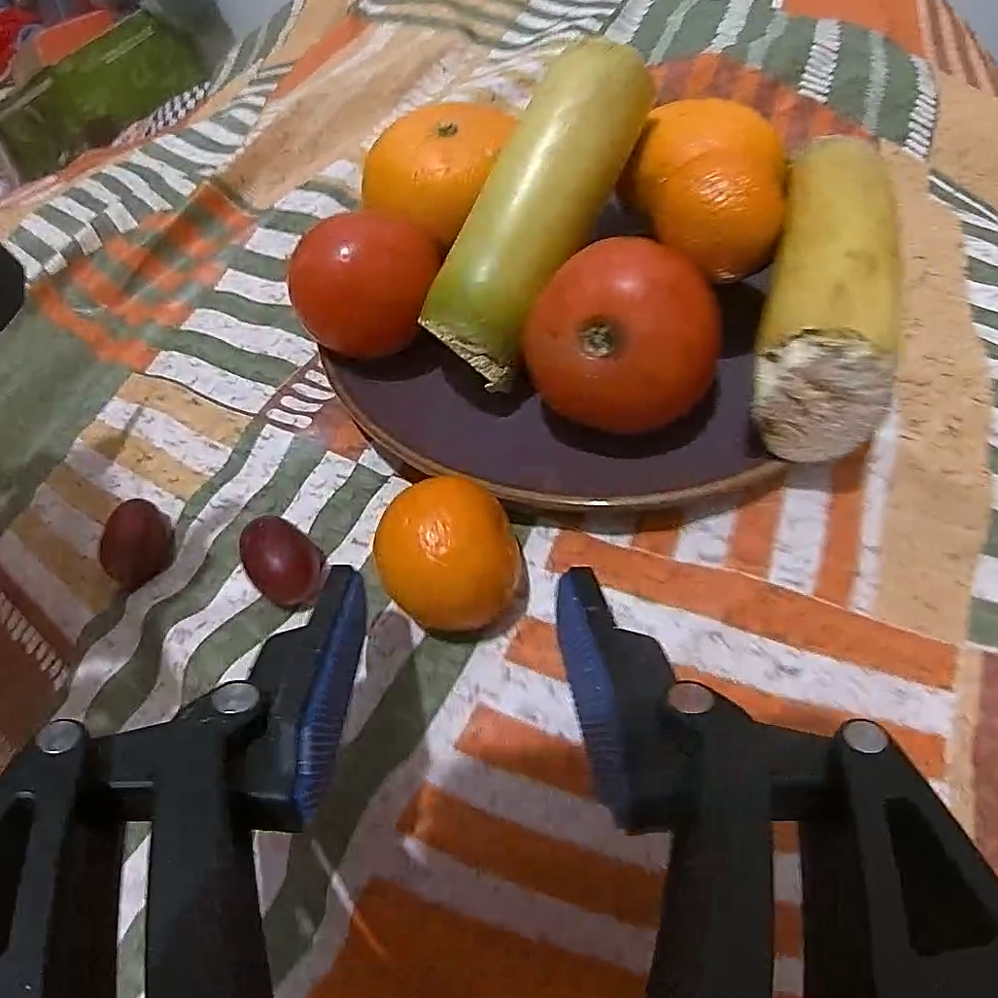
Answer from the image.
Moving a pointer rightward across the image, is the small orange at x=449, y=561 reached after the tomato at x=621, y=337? No
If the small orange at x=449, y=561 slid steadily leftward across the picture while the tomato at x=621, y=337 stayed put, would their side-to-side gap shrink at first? No
